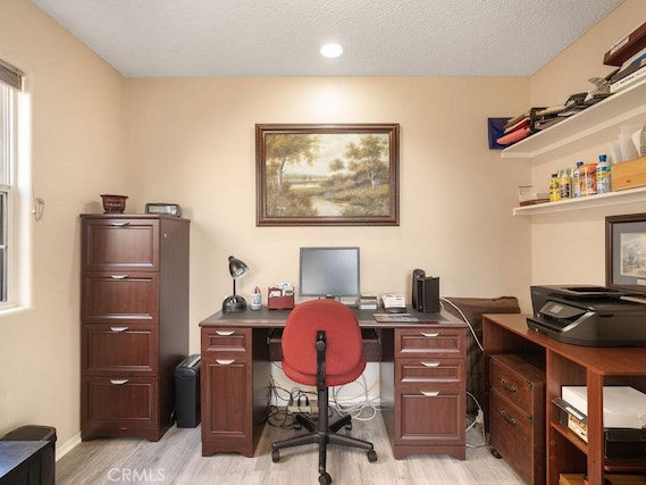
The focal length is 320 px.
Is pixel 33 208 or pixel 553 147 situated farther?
pixel 553 147

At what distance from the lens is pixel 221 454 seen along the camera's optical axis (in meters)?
2.10

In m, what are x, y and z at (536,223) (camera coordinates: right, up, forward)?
(1.78, 0.16, 2.66)

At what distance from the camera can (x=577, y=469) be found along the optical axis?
1587mm

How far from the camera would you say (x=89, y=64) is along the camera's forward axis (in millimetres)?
2384

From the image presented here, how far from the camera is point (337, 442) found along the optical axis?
2.01 metres

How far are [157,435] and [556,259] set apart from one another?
10.3 ft

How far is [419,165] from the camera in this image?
2.71 meters

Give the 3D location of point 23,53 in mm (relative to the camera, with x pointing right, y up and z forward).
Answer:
(-1723, 1084, 1889)

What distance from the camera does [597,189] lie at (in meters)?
1.79

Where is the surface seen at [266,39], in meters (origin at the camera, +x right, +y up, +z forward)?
(-0.39, 1.40, 2.24)

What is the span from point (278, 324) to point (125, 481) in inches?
48.0

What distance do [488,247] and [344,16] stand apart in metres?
2.04

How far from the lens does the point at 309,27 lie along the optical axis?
2123 mm

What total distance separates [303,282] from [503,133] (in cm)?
204

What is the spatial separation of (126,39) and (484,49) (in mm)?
2534

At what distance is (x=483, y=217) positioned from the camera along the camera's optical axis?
107 inches

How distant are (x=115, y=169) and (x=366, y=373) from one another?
266 cm

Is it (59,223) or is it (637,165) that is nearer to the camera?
(637,165)

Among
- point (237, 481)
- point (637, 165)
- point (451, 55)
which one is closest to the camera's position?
point (637, 165)

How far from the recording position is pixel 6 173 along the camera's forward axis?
1.90 m

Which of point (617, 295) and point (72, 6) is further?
point (72, 6)

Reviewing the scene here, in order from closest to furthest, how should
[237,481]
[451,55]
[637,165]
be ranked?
[637,165], [237,481], [451,55]
